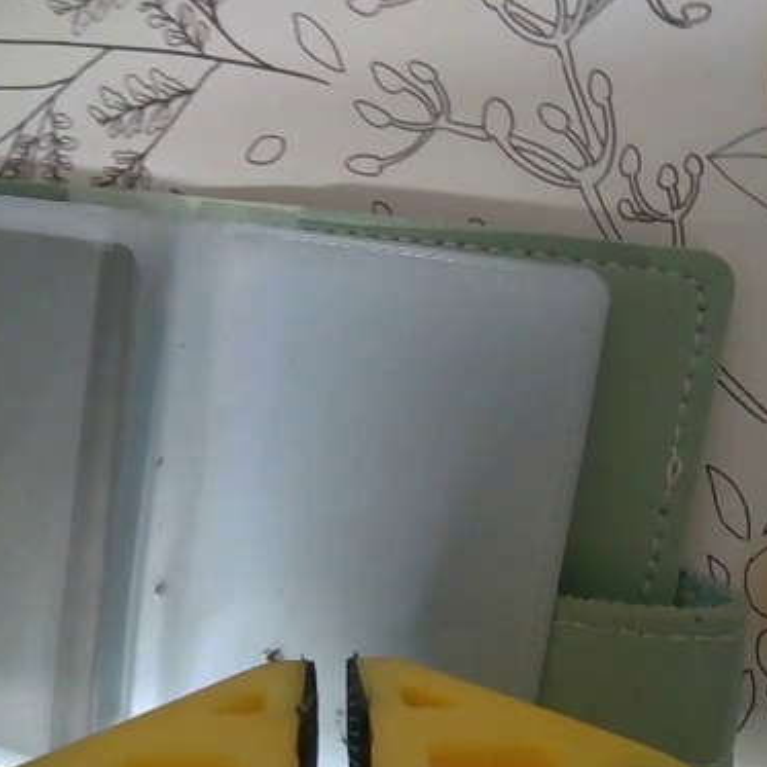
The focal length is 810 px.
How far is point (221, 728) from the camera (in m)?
0.073
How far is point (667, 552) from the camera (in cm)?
10.5
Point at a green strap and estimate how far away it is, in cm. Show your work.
Location: (648, 673)
Opposite edges: (548, 653), (739, 682)
Apparent span = sqrt((739 - 548)**2 + (682 - 653)**2) = 193 px
True span ~ 2.4 cm
Distance from the camera = focal length * true span / apparent span = 810 * 2.4 / 193 = 10.1 cm
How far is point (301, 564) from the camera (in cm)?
11.4
